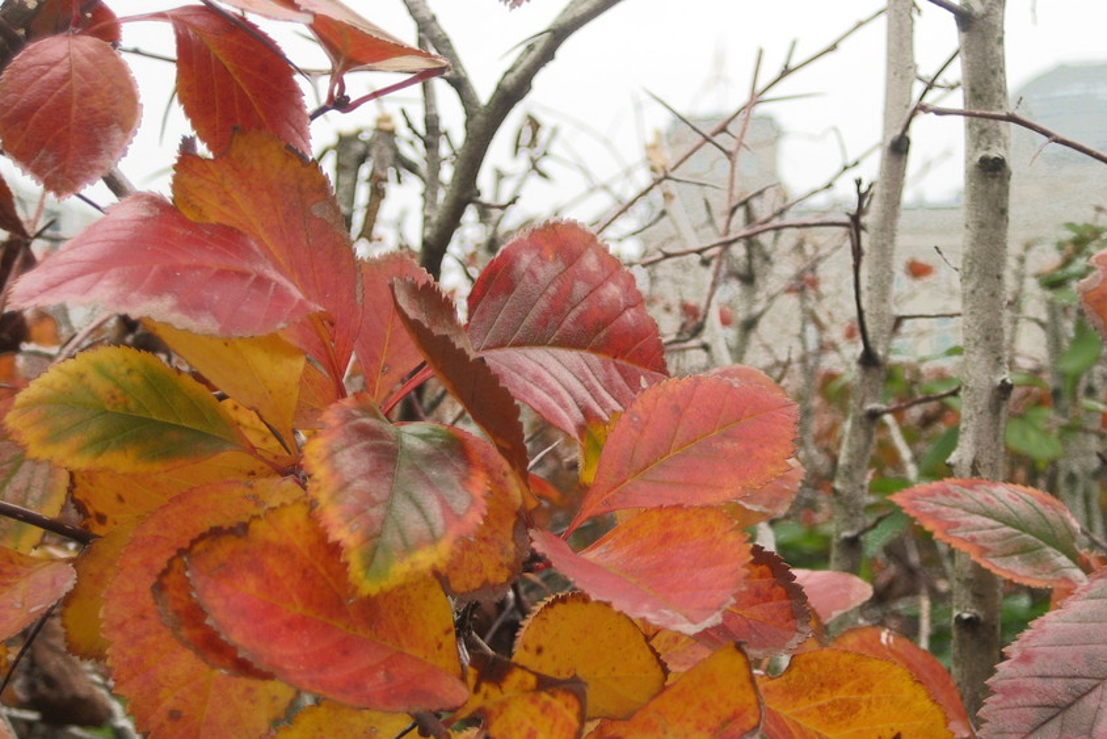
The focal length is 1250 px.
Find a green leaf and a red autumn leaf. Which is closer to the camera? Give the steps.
Green leaf: at (120, 415), depth ≈ 31.2 cm
Red autumn leaf: at (161, 274), depth ≈ 28.4 cm
Comparison: 28.4 < 31.2
Closer: red autumn leaf
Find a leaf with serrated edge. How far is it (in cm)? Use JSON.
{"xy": [327, 616], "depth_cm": 28.4}
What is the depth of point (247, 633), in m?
0.272
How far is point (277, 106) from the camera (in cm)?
37.5
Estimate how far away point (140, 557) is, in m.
0.298
